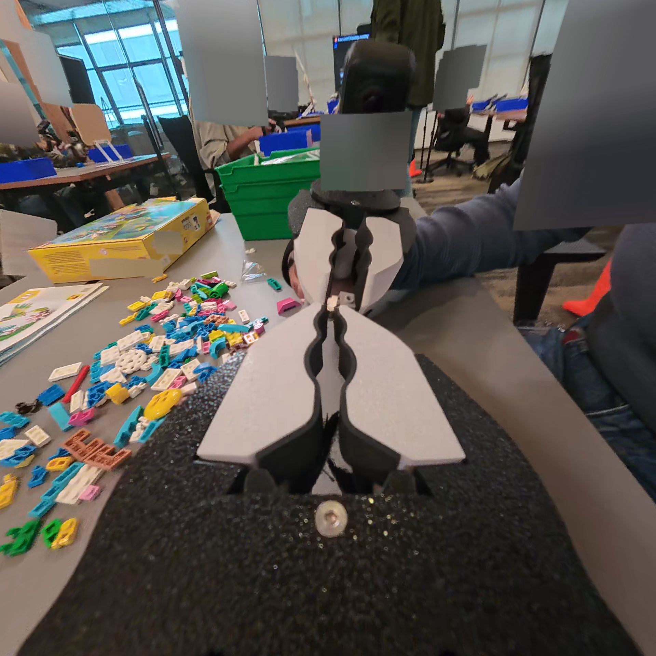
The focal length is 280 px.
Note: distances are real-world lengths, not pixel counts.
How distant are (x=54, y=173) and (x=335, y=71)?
4450 millimetres

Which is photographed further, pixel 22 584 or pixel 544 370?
pixel 544 370

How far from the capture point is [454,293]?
0.331 m

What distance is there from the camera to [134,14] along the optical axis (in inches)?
156.09

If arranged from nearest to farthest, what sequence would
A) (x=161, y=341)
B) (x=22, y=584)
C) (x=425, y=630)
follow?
(x=425, y=630) → (x=22, y=584) → (x=161, y=341)

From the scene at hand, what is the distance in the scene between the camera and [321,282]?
15.0cm

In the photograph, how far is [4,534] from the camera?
16.6 centimetres

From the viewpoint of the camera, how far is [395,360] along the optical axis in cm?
9.2

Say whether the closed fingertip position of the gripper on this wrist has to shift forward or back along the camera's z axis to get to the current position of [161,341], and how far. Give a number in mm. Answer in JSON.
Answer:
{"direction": "forward", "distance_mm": 156}

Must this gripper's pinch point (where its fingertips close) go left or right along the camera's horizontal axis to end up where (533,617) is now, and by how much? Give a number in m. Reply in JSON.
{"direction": "right", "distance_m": 0.029}

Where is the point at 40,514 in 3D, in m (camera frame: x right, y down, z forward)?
(-0.177, 0.114, 0.169)

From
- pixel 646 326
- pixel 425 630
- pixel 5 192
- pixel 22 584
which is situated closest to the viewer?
pixel 425 630

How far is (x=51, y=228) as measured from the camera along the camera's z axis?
78.79 inches

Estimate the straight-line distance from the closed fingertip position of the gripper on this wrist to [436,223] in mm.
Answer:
241

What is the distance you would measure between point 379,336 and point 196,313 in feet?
0.970

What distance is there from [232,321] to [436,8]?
94.28 inches

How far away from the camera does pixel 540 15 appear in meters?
4.219

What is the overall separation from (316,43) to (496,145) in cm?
361.5

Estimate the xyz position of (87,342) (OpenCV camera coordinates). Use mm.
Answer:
(-279, 17, 320)

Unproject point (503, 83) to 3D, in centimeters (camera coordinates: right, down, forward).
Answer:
(276.5, -385.8, 433.7)

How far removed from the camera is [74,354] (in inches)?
11.97

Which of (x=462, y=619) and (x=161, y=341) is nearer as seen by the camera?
(x=462, y=619)

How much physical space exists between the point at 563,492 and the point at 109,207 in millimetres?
3233

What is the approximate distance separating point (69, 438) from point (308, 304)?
0.209 m

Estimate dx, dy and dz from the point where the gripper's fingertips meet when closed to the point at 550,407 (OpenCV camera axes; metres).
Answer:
(0.162, 0.067, 0.056)

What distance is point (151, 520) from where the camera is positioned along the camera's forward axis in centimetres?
5.2

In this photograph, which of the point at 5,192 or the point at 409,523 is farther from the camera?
the point at 5,192
